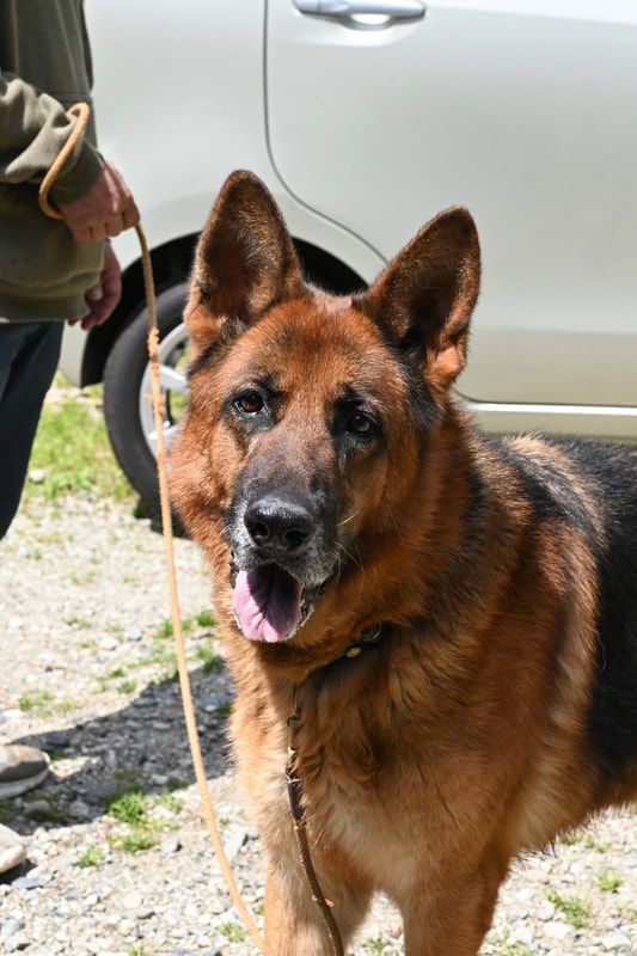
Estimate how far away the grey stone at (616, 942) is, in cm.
327.5
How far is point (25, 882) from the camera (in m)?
3.365
